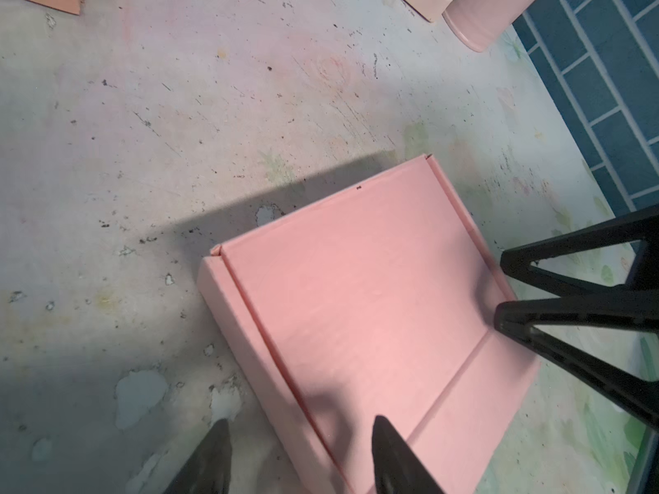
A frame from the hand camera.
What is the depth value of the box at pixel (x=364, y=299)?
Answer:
It's roughly 12.4 centimetres from the lens.
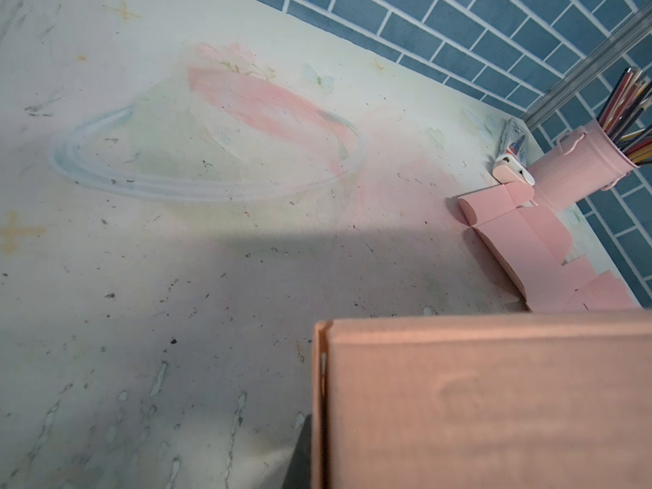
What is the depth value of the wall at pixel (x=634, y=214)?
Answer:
It's roughly 57.0 centimetres from the lens.
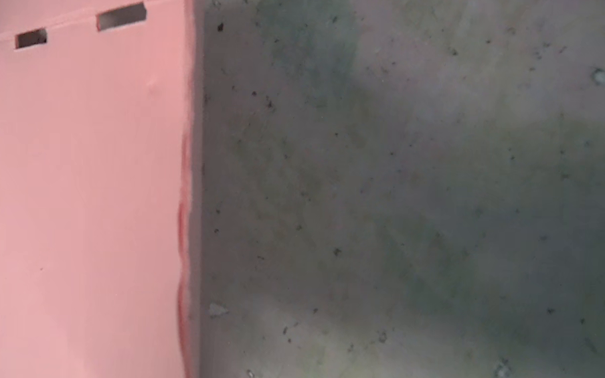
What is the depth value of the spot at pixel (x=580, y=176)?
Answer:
It's roughly 16.6 centimetres from the lens.
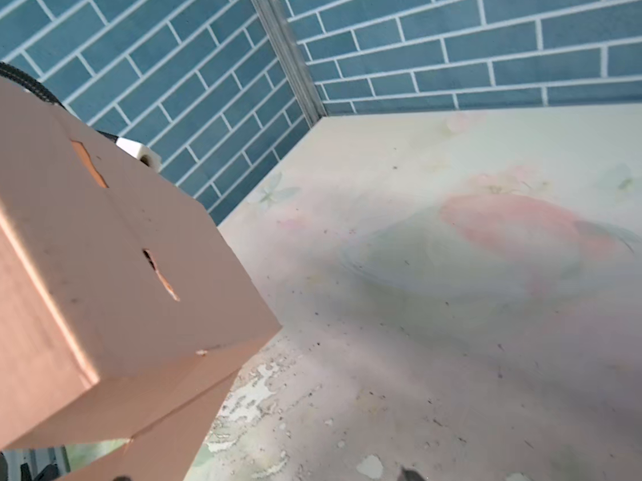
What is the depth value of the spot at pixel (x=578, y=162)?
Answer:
It's roughly 46.4 centimetres from the lens.
